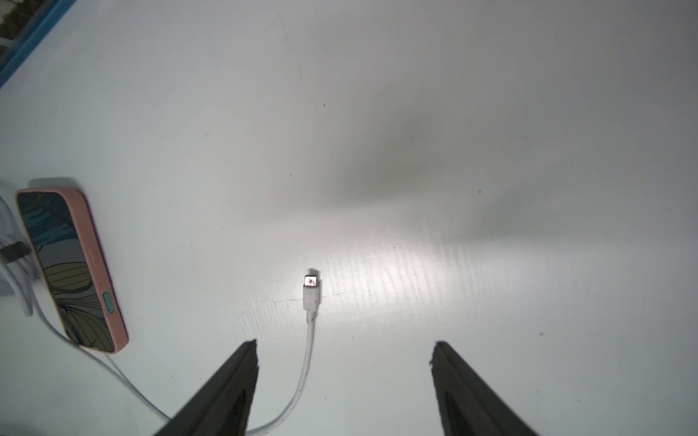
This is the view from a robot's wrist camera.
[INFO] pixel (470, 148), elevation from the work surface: 0.000 metres
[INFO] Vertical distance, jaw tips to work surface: 0.062 metres
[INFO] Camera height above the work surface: 0.138 metres
